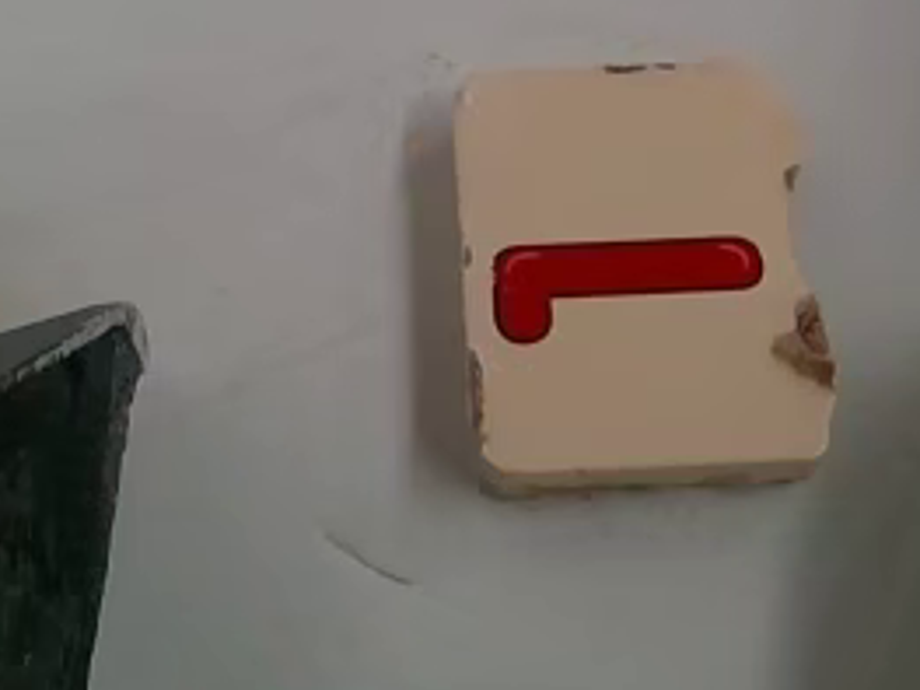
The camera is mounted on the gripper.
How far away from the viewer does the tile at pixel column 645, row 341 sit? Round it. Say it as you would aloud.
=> Ten centimetres
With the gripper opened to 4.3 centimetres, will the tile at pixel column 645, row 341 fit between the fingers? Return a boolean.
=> True
